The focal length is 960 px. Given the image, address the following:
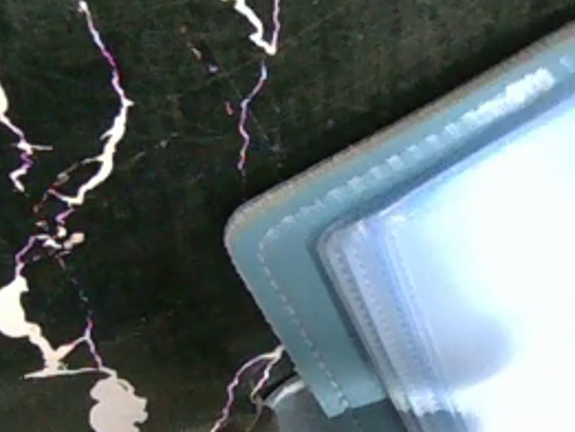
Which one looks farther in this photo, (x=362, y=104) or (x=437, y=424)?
(x=437, y=424)

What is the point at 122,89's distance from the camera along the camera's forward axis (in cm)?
11.6

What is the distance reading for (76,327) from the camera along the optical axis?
13.4 centimetres

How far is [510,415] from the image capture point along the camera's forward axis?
16.2 centimetres

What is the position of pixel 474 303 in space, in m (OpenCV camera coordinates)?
(0.029, 0.013, 0.142)

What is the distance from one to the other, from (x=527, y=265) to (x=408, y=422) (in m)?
0.033

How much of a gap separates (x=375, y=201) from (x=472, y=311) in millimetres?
29

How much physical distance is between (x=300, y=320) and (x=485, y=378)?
0.038m

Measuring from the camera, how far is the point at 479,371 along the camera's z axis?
0.152 meters

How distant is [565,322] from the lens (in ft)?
0.508

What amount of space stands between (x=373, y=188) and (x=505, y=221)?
2.2 centimetres

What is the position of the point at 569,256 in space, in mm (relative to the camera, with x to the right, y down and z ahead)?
(44, 6, 145)

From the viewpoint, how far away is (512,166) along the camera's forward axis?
13.0cm

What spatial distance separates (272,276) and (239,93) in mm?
24

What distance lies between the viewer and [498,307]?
14.5 centimetres

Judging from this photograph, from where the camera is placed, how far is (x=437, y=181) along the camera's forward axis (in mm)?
127

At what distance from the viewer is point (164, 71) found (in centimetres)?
11.7

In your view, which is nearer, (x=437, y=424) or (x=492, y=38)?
(x=492, y=38)

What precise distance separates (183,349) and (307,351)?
1.9 centimetres

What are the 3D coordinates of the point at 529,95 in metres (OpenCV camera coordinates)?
(0.033, -0.016, 0.127)
